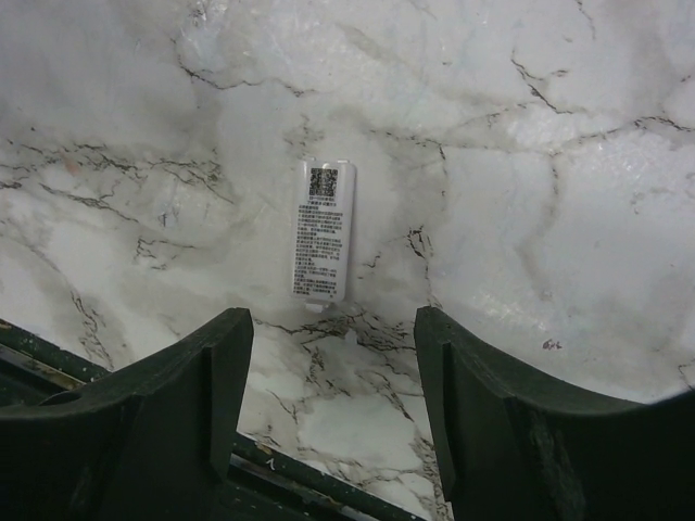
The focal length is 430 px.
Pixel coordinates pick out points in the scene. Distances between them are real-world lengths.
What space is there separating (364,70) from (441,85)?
1.14 inches

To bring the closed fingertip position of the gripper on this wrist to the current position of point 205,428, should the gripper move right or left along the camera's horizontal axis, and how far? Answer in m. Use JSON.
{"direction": "left", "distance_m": 0.029}

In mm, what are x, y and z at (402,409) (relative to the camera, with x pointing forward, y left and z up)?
(191, -23, -66)

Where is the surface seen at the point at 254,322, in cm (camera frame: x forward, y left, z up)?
(19.1, 4.3, -2.7)

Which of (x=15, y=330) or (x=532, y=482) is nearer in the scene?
(x=532, y=482)

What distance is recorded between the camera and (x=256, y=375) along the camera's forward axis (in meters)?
0.198

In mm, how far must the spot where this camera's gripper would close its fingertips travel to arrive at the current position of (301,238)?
43

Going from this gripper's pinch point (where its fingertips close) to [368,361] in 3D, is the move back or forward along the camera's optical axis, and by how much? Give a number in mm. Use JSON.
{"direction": "forward", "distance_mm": 39}

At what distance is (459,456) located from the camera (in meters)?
0.096

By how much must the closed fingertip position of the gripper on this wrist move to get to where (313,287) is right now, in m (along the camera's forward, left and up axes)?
(0.031, 0.010, 0.009)

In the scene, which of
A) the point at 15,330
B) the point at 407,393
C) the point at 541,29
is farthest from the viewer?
the point at 15,330

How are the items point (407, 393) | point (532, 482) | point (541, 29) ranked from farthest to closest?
point (407, 393), point (541, 29), point (532, 482)

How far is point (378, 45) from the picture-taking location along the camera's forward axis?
6.08 inches

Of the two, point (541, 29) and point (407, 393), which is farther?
point (407, 393)

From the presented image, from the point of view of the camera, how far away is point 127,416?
2.64 inches

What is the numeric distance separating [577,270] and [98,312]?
8.37 inches

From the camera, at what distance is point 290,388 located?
19.7 centimetres

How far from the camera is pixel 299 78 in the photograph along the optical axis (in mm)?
161

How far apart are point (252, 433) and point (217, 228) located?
10.1 cm

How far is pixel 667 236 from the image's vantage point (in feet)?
0.515

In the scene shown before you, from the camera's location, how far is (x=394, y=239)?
0.565ft

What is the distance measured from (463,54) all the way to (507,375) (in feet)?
0.387

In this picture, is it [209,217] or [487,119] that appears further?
[209,217]

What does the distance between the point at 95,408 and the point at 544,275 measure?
0.510 feet

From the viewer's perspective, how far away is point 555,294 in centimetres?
16.9

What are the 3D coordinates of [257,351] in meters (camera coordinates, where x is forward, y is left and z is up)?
(0.195, 0.042, -0.040)

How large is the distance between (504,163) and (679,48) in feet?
0.215
